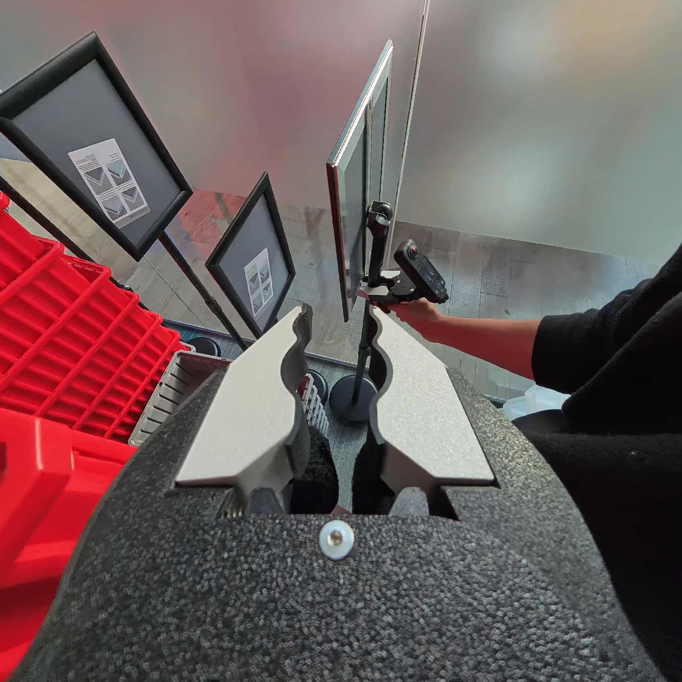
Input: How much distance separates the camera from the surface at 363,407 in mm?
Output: 1343 mm
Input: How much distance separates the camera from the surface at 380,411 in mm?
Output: 78 mm
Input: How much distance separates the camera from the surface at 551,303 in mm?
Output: 1633 mm
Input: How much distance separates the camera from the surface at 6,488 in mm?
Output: 80 mm
